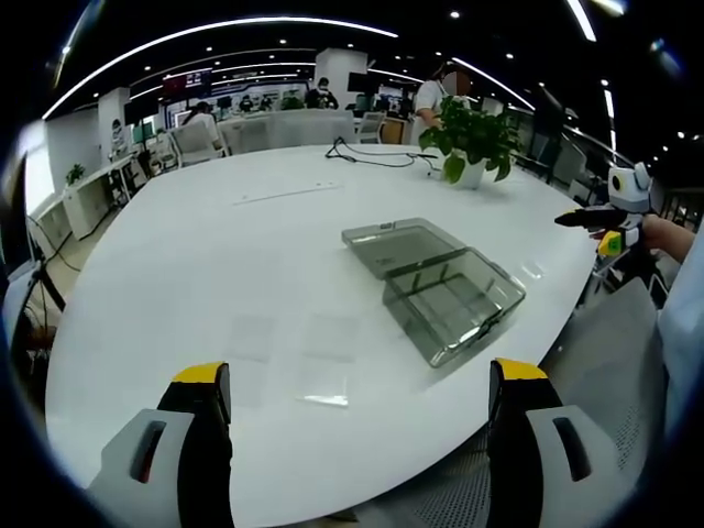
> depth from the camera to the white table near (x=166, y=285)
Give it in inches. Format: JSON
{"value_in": 10.3}
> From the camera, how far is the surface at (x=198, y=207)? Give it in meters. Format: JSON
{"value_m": 0.463}
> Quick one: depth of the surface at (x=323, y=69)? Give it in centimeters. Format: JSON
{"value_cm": 403.3}
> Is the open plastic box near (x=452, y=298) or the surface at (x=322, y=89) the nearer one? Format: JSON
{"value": "open plastic box near (x=452, y=298)"}
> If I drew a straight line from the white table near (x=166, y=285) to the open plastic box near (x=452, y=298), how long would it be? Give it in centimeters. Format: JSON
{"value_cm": 42.1}
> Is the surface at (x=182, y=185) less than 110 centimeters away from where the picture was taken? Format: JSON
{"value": true}
